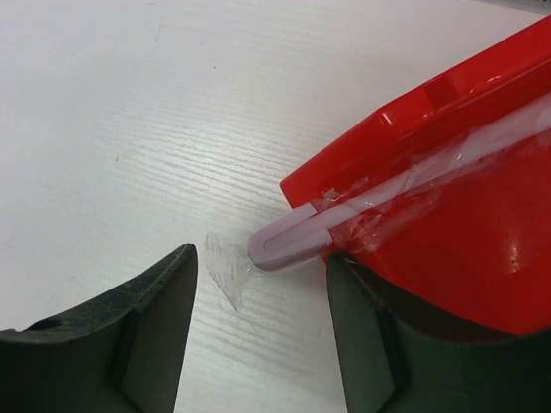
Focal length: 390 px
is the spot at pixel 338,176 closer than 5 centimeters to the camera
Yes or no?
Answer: No
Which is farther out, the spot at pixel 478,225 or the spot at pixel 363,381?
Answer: The spot at pixel 478,225
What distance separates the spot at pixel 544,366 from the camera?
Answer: 3.9 centimeters
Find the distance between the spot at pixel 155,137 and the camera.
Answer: 19.4 centimeters
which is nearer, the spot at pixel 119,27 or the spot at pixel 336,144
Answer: The spot at pixel 336,144
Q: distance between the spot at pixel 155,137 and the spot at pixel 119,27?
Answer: 5.9 centimeters
